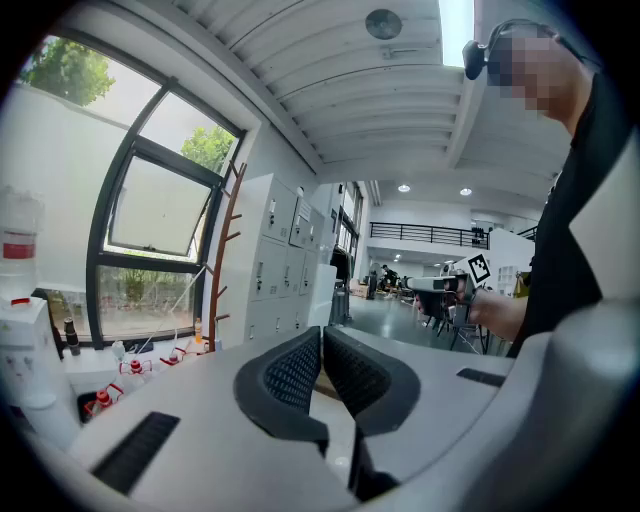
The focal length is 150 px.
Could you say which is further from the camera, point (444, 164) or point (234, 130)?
point (444, 164)

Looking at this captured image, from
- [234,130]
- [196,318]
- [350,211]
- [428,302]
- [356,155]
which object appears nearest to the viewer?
[428,302]

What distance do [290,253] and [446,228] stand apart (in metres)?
6.346

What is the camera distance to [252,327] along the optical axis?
3.259 ft

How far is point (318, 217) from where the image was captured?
171.0 cm

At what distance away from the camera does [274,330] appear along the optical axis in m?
1.216

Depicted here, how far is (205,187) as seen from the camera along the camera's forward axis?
1.259 meters

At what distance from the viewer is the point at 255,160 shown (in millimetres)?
1360

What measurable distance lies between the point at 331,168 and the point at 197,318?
2797 millimetres

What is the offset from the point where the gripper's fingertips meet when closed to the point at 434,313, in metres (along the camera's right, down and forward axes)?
(0.245, 0.083, 0.170)

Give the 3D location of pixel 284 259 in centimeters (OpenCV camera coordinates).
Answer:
(-31.7, 5.5, 125.9)

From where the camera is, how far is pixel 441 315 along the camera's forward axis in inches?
10.64

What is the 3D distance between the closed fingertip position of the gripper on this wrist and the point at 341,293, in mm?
2633

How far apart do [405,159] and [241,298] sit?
2.615 metres

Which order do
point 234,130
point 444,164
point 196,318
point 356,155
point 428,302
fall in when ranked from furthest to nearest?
point 356,155 → point 444,164 → point 234,130 → point 196,318 → point 428,302

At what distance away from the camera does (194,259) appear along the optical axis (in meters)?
1.265

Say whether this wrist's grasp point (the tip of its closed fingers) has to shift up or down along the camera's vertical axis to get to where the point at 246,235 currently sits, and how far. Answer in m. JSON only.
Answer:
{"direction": "up", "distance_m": 0.181}

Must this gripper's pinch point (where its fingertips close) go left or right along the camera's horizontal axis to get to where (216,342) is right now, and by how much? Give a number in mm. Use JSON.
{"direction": "left", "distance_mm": 551}

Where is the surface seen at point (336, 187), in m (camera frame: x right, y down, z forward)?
(0.341, -1.526, 3.336)

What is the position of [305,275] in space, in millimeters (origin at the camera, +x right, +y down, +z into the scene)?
(-174, 239, 1590)

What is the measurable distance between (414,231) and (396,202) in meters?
1.499

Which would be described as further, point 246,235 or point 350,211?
point 350,211

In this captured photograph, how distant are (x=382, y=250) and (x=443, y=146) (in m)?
4.962

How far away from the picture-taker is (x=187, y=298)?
1225 millimetres

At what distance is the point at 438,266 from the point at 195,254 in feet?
24.366

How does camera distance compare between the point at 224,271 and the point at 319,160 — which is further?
the point at 319,160

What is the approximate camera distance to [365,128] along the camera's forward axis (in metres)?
1.609
